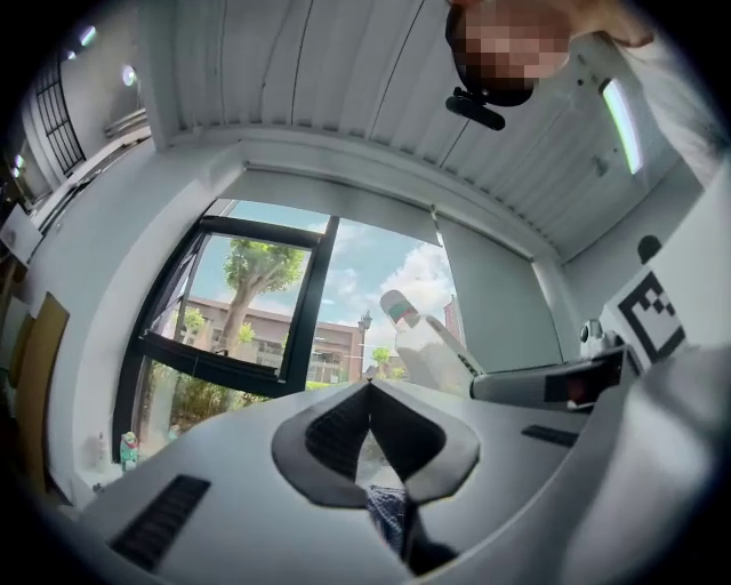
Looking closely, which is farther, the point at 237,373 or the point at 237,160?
the point at 237,160

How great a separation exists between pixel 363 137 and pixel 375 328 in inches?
62.27

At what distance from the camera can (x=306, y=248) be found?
100.3 cm

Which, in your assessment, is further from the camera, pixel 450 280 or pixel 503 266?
pixel 503 266

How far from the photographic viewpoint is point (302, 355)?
67.7 centimetres

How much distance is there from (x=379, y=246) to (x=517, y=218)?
6.086 ft

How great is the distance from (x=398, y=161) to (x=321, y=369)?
5.207 ft

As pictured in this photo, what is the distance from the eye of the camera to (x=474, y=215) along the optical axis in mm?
1473

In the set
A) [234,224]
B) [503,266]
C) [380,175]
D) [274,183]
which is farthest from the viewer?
[503,266]

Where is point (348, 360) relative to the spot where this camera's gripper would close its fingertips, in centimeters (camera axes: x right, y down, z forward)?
(-8.1, 25.6, 65.2)

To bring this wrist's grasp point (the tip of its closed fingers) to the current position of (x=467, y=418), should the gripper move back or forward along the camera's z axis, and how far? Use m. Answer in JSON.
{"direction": "back", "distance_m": 0.055}

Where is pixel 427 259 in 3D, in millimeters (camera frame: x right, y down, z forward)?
(438, -233, 1150)

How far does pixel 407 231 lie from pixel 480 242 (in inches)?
34.54

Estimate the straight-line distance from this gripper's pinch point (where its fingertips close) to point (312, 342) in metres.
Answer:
0.668

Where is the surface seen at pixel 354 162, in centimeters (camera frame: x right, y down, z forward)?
(-8.2, -106.2, 120.7)

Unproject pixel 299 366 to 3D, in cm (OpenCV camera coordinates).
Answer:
(-26.7, 30.0, 65.6)

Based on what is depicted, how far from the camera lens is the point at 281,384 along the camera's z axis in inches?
23.97

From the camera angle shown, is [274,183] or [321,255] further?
[274,183]

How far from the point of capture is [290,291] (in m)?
0.866

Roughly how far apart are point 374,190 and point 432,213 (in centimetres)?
56.5

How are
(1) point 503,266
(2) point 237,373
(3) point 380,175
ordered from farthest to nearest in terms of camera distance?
(1) point 503,266, (3) point 380,175, (2) point 237,373

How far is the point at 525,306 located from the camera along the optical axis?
1258 millimetres

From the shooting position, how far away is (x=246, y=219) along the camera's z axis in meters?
0.929

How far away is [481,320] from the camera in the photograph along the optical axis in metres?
1.001

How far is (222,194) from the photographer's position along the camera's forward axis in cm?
91.6

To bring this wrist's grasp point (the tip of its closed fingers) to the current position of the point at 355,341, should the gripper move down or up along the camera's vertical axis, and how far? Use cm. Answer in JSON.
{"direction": "down", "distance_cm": 17.5}

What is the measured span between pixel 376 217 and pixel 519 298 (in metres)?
1.456
